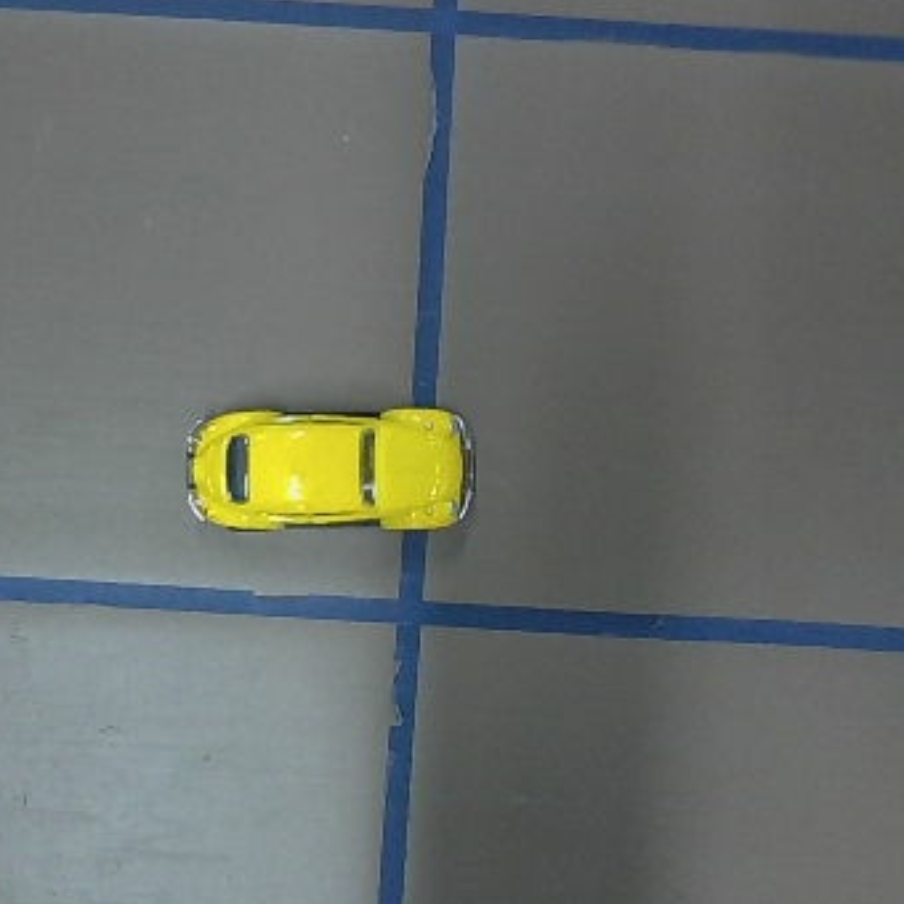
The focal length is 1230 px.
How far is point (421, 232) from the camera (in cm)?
49.7
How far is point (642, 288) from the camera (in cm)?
49.8
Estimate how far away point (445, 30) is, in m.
0.494
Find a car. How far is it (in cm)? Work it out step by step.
Pixel: (264, 471)
Edge pixels: (187, 469), (471, 469)
Span in pixels = 471 - 187 = 284 px
Real span ≈ 11.2 cm
Distance from the camera = focal length * real span / span in pixels = 1230 * 11.2 / 284 = 48.5 cm
